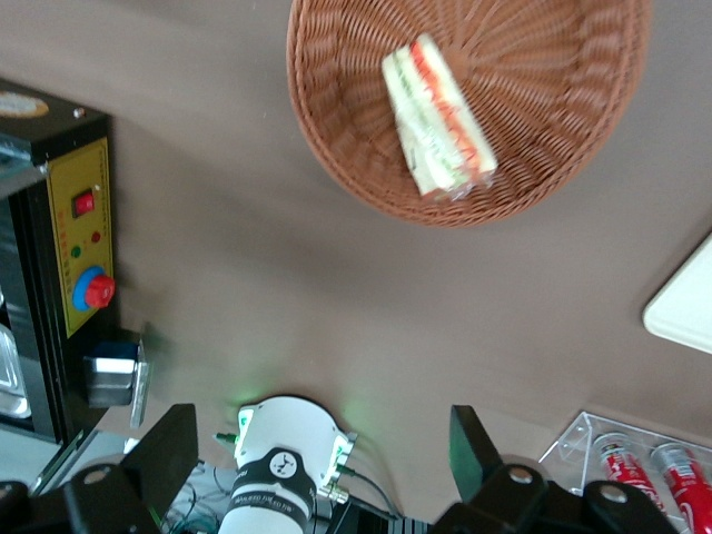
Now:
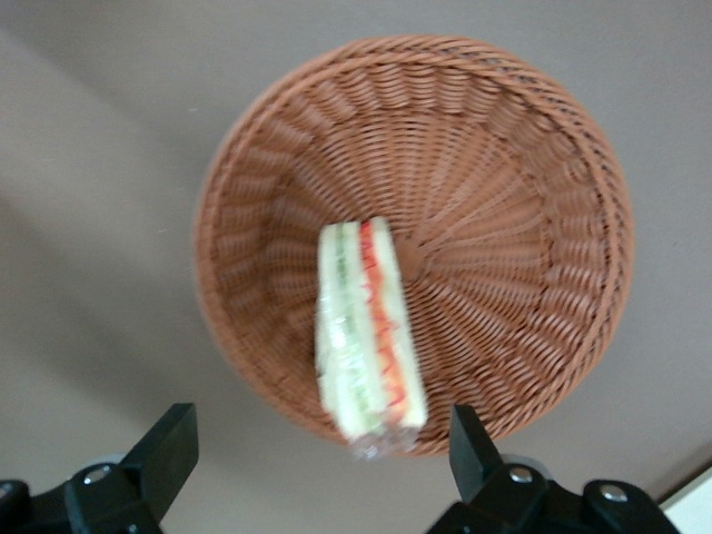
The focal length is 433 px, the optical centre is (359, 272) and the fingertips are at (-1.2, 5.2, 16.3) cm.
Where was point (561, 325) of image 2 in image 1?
[598, 70]
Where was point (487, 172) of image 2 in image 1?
out of view
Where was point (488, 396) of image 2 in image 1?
[552, 153]
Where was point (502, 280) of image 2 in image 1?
[539, 51]
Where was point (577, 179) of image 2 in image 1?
out of view
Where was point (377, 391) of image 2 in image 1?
[455, 153]
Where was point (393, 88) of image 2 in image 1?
out of view
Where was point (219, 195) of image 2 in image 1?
[299, 61]
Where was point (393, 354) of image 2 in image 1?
[460, 127]
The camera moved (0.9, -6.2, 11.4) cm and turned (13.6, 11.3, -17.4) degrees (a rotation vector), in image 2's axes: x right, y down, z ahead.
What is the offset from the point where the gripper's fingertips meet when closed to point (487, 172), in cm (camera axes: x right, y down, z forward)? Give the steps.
In image 1: out of view, so can't triangulate
Depth by eye ≈ 30.9 cm
Right of the camera = (x - centre x) × depth / focal length = (487 - 359) × 30.9 / 433 = 9.1 cm
Down from the camera = (y - centre y) × depth / focal length = (172 - 272) × 30.9 / 433 = -7.1 cm
From the fingertips = (right, down, depth) - fingertips = (9.1, -7.1, 30.9) - (-1.2, 5.2, 16.3) = (10.3, -12.3, 14.6) cm
If I closed now, would that point be between the fingertips? no
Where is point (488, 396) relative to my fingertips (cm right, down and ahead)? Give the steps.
In image 1: (552, 153)
Lens distortion: small
Without the rotation = (552, 153) rotated by (-13.6, -11.3, 17.4) degrees = (464, 307)
Disparity in y = 307 - 396 = -89 px
Pixels from centre = 307 - 272 = 35 px
Depth = (focal length × move down - pixels from centre × move ahead) / disparity = (433 × (-6.2) - 35 × 11.4) / (-89) = (-2684.6 - 399) / (-89) = -3083.6 / (-89) = 34.6 cm
Right of the camera = (x - centre x) × depth / focal length = (488 - 359) × 34.6 / 433 = 10.3 cm
Down from the camera = (y - centre y) × depth / focal length = (396 - 272) × 34.6 / 433 = 9.9 cm
From the fingertips = (right, down, depth) - fingertips = (10.3, 9.9, 34.6) - (-1.2, 5.2, 16.3) = (11.5, 4.7, 18.3) cm
If I closed now, would that point be between the fingertips? no
